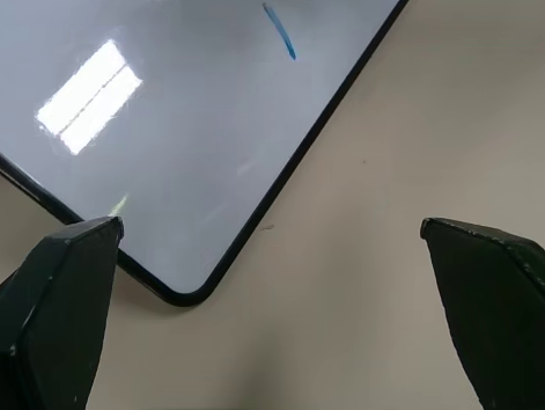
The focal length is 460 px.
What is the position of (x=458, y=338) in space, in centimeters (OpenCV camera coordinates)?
(3.6, 2.6, 9.2)

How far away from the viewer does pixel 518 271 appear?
0.075m

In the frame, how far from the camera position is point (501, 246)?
0.079 meters

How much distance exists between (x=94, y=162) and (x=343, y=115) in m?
0.111

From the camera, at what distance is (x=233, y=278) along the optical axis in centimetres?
17.4

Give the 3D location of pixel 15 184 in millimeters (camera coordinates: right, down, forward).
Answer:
(-83, -7, 142)

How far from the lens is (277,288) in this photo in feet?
0.569

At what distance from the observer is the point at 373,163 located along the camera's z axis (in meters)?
0.200

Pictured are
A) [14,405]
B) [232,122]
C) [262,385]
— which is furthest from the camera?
[232,122]

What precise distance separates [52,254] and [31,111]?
97 millimetres

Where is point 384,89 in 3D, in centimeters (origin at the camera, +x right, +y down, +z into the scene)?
(5.2, -5.4, 21.7)

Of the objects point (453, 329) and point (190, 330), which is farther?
point (190, 330)

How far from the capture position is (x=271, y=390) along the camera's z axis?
0.157 meters

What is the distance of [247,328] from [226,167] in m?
0.061

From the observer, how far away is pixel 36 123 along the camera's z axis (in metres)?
0.147

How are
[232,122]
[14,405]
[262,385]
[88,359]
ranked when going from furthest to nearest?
1. [232,122]
2. [262,385]
3. [88,359]
4. [14,405]

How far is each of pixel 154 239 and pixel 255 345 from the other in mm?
52

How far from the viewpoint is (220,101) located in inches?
7.15

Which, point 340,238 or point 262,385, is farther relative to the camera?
point 340,238

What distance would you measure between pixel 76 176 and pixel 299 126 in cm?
9.4

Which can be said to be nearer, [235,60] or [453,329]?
[453,329]

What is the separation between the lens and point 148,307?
16.8 centimetres

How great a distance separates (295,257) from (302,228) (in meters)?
0.012
